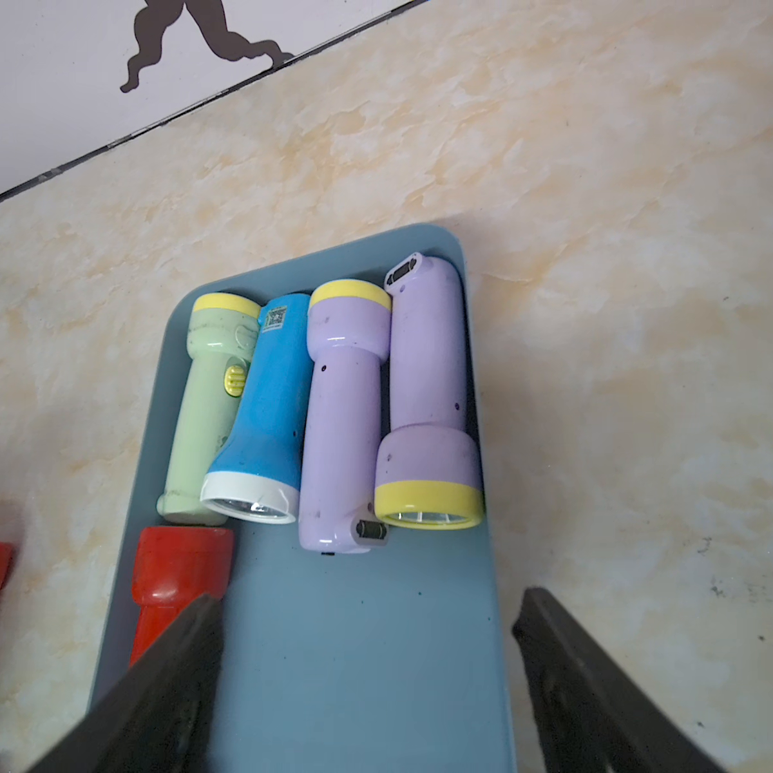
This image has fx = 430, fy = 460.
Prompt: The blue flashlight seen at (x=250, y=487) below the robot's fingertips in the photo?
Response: no

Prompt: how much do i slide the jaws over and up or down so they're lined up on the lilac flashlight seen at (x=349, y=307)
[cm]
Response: 1 left / 2 up

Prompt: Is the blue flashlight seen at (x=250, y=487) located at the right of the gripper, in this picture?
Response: no

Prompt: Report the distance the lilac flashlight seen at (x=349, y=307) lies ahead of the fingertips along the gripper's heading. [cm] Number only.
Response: 14

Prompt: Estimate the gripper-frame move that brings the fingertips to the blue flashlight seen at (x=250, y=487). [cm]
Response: 6 left / 4 down / 9 forward

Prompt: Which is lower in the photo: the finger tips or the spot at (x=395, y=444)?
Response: the finger tips

